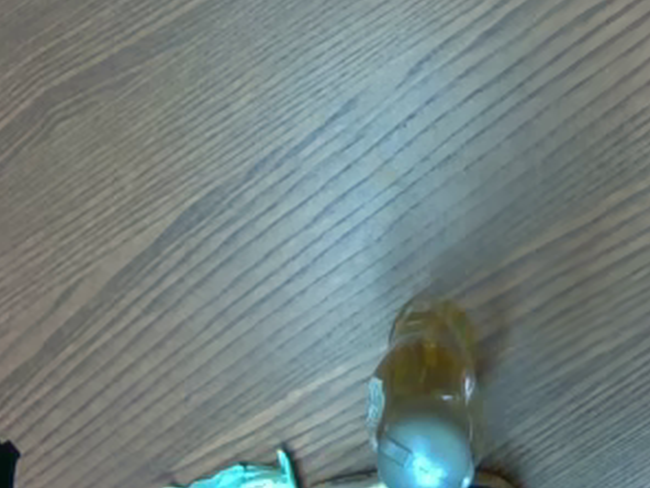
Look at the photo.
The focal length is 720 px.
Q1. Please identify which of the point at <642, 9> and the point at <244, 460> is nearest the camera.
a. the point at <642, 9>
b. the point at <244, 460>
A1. a. the point at <642, 9>

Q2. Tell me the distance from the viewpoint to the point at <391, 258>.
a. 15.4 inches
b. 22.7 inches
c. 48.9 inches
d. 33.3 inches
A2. a. 15.4 inches

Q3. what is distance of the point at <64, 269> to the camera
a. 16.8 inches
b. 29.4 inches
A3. a. 16.8 inches

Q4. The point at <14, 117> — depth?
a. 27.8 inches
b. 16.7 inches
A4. b. 16.7 inches

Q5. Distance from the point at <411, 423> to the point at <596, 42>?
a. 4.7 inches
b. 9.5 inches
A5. b. 9.5 inches

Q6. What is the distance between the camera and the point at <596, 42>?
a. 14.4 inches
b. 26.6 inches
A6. a. 14.4 inches

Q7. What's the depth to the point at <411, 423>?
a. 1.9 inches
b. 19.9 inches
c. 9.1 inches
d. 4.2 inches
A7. c. 9.1 inches

